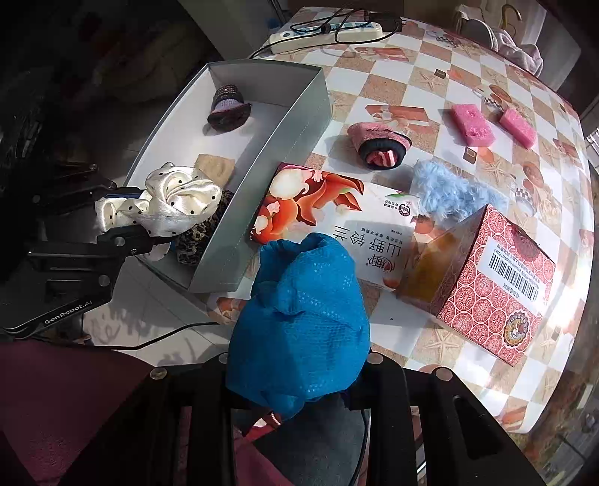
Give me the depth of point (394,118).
About 27 cm
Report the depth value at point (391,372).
About 7 cm
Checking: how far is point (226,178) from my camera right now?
About 29 cm
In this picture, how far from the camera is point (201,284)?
About 21 cm
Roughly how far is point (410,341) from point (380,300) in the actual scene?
About 6 cm
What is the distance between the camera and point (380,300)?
About 25 cm
